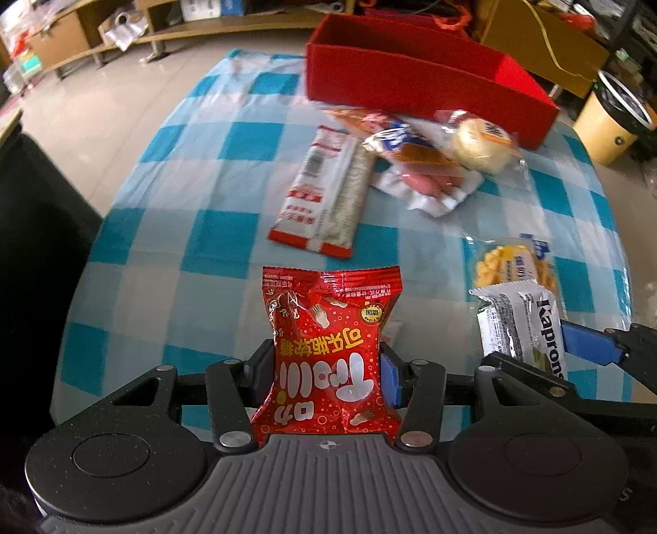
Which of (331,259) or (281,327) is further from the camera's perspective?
(331,259)

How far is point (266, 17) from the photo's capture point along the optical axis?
0.692 metres

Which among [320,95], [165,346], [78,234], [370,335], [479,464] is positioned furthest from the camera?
[320,95]

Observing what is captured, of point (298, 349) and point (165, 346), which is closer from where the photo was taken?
point (298, 349)

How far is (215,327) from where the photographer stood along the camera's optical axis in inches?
8.04

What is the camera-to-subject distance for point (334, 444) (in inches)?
2.38

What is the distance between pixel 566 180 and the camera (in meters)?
0.281

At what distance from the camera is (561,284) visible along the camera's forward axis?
22.9 centimetres

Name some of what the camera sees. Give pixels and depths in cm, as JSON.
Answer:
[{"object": "red box", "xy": [411, 82], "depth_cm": 25.5}, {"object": "sausage pack", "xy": [427, 177], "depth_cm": 23.9}]

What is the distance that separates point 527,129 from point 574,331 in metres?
0.255

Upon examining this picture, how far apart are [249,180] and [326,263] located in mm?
101

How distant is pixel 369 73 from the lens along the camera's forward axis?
25.3 cm

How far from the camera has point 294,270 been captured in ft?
0.502

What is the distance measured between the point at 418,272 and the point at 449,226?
54mm

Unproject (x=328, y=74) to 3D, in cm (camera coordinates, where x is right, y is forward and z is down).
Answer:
(0.1, 25.9, -20.3)

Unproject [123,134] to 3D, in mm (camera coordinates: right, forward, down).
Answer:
(-563, 645, -396)

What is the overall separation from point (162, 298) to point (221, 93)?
251 millimetres

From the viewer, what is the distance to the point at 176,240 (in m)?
0.226
